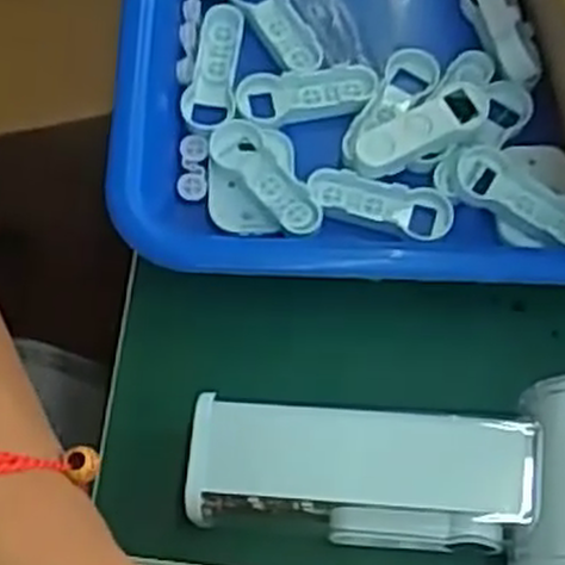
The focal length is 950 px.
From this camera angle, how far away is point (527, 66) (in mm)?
345

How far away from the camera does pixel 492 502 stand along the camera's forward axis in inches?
10.55

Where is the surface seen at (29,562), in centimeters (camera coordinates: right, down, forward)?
(-5.9, 6.5, 21.5)

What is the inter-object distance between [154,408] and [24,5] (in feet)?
1.21

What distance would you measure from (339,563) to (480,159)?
0.475 ft

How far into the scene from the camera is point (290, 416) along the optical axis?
11.36 inches

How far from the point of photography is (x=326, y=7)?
0.37 meters

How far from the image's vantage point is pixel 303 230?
323 millimetres

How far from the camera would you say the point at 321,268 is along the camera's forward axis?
30.5 centimetres

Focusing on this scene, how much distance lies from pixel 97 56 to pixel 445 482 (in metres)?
0.37

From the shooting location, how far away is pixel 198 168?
13.35 inches

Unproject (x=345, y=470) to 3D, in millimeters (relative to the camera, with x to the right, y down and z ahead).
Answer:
(18, 55, 276)

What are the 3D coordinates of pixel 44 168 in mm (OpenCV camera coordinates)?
(-150, -70, 611)

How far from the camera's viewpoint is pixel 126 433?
1.040ft

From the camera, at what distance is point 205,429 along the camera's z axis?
286 millimetres
